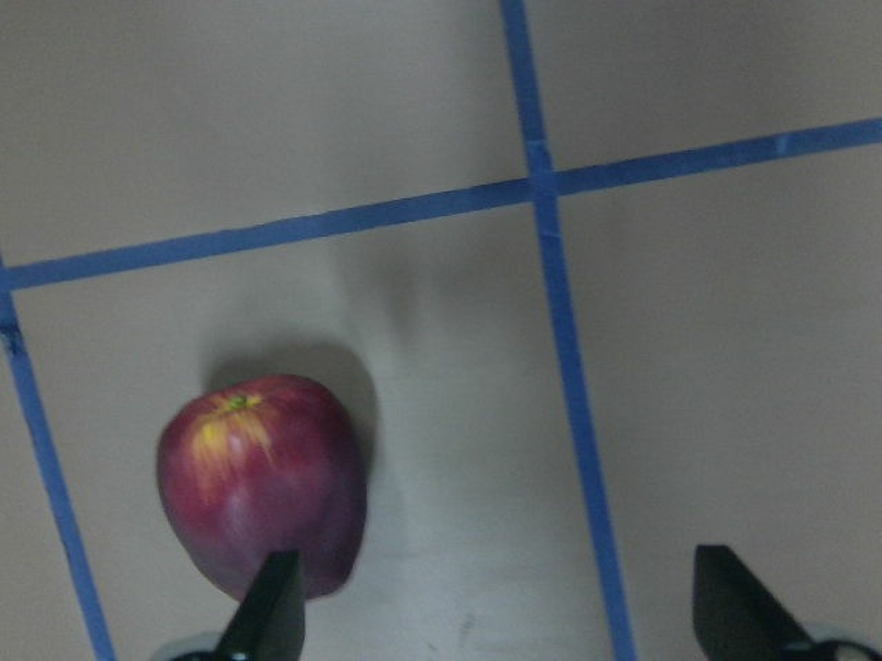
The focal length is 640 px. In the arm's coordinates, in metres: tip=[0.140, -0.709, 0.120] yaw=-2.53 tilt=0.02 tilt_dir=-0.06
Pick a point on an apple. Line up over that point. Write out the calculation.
Apple: pixel (258, 460)
Spot straight below the gripper: (479, 437)
Gap right in the picture ≈ -0.079 m
Gap up in the picture ≈ 0.008 m (as if seen from straight overhead; perspective puts the point's pixel below the landing spot)
Picture right, in the arm's axes = (cos(yaw), sin(yaw)) = (cos(-2.53), sin(-2.53)) = (-0.819, -0.574)
Picture up, in the arm's axes = (-sin(yaw), cos(yaw)) = (0.574, -0.819)
Move = gap right × picture right + gap up × picture up = -0.079 × (-0.819, -0.574) + 0.008 × (0.574, -0.819) = (0.069, 0.039) m
New position = tip + move = (0.140, -0.709) + (0.069, 0.039) = (0.209, -0.670) m
Length of the move = √(0.069² + 0.039²) = 0.079 m
Lined up to begin with (within 0.02 m)? 0.079 ≥ 0.02, so no
